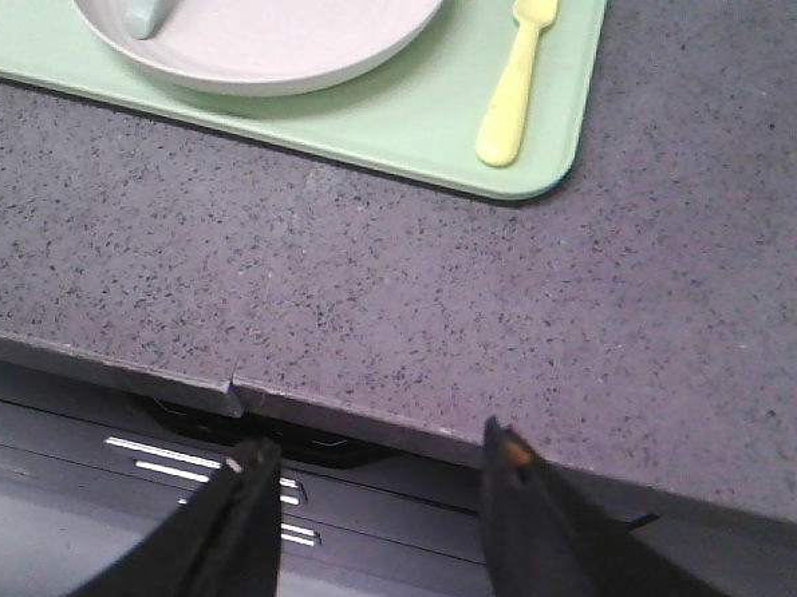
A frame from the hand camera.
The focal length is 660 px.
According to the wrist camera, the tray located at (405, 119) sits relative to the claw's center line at 1.6 in up.
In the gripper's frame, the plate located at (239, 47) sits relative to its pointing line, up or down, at 3.0 in up.
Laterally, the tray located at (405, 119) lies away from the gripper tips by 0.7 in to the right.
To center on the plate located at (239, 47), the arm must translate left.
